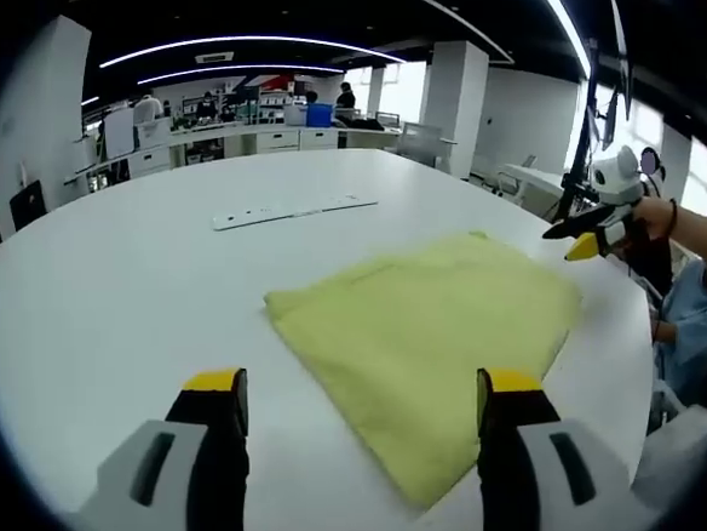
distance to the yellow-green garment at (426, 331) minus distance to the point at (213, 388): 0.13 m
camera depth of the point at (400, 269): 0.29 m
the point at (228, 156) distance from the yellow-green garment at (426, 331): 4.83 m
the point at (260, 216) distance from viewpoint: 0.38 m
